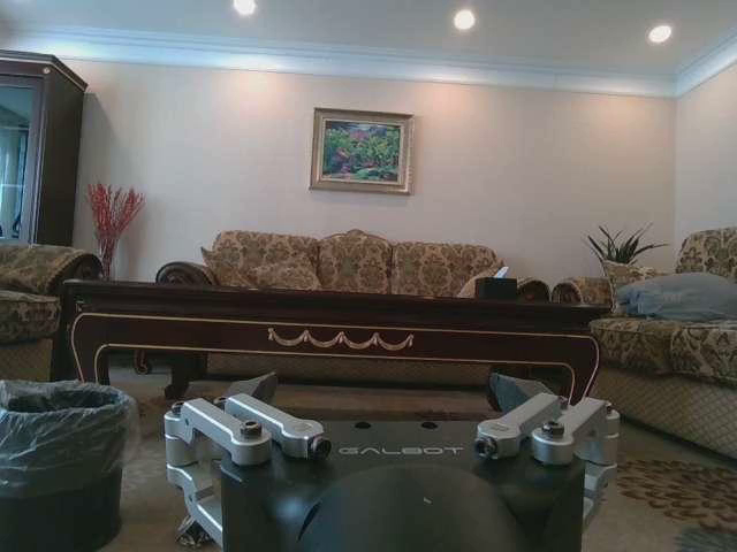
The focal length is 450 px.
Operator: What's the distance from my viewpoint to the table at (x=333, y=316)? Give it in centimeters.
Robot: 141.2 cm
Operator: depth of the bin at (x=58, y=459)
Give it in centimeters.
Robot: 77.3 cm
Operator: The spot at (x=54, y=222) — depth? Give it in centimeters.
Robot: 320.6 cm
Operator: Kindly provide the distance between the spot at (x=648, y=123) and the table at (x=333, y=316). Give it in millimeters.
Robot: 3668 mm
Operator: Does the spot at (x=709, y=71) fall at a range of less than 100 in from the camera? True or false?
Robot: False
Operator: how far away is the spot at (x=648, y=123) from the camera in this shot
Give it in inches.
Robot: 146.5 in
